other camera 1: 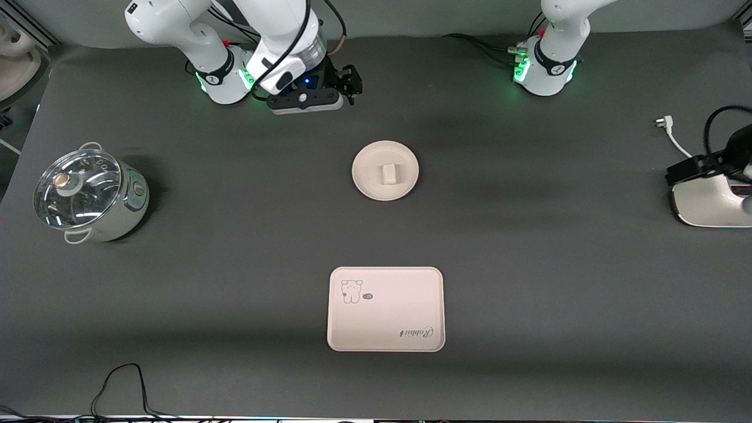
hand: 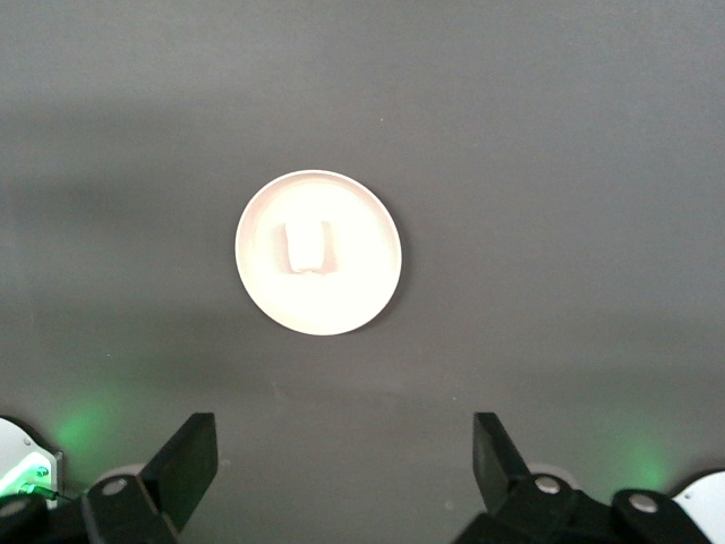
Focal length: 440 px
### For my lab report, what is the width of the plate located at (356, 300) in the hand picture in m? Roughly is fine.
Just about 0.20 m.

